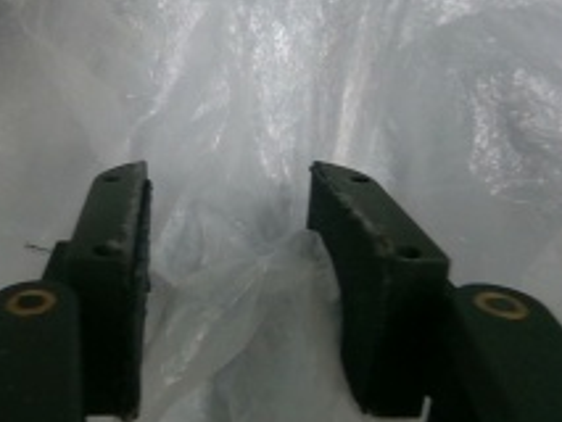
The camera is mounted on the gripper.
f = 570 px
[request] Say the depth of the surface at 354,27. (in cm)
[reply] Somewhere near 11.3 centimeters.
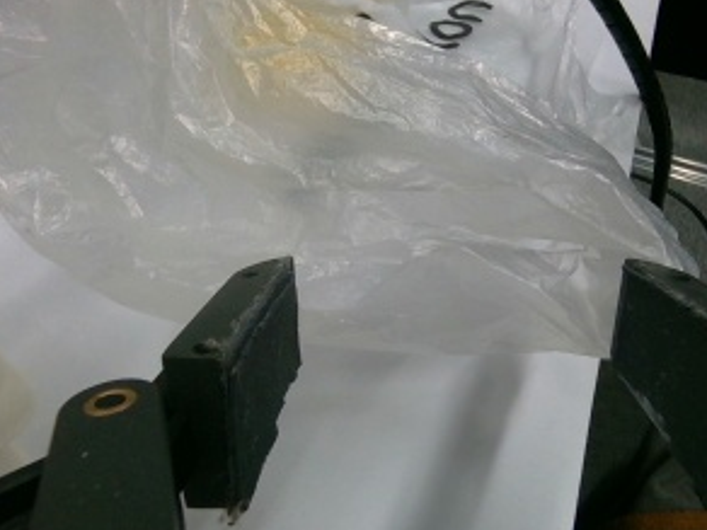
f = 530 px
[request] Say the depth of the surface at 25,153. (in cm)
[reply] Somewhere near 15.0 centimeters.
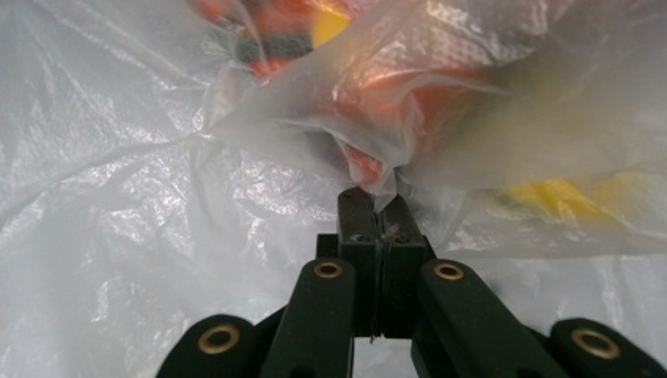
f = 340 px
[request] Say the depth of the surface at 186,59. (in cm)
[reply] Somewhere near 17.2 centimeters.
